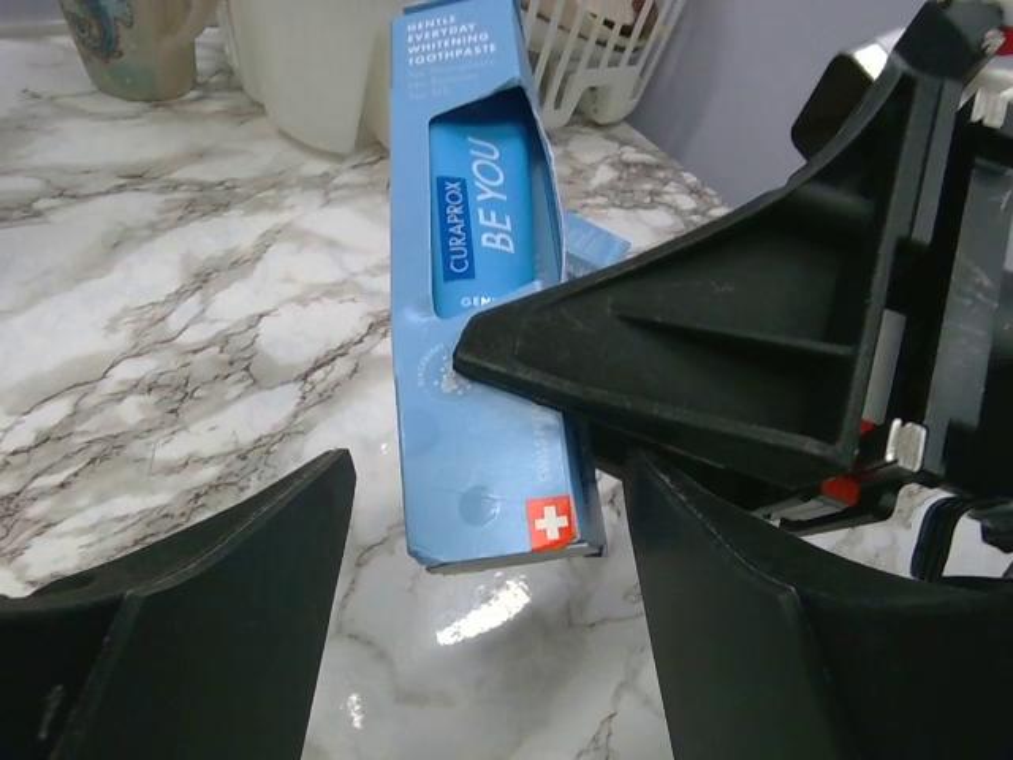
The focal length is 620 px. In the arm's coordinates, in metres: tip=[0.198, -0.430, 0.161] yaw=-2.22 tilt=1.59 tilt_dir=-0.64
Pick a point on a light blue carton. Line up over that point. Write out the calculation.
Light blue carton: at (497, 474)
Going straight down, the gripper lands at: (484, 465)
Offset right in the picture ≈ 0.001 m
Offset up in the picture ≈ -0.012 m
Picture right, in the arm's axes = (cos(yaw), sin(yaw)) = (cos(-2.22), sin(-2.22)) = (-0.605, -0.797)
Picture up, in the arm's axes = (-sin(yaw), cos(yaw)) = (0.797, -0.605)
Move = offset right · picture right + offset up · picture up = 0.001 · (-0.605, -0.797) + (-0.012) · (0.797, -0.605) = (-0.010, 0.006) m
New position = tip + move = (0.198, -0.430) + (-0.010, 0.006) = (0.188, -0.424) m
Distance to move = √((-0.010)² + 0.006²) = 0.012 m
Lined up to begin with (within 0.02 m)? 0.012 < 0.02, so yes
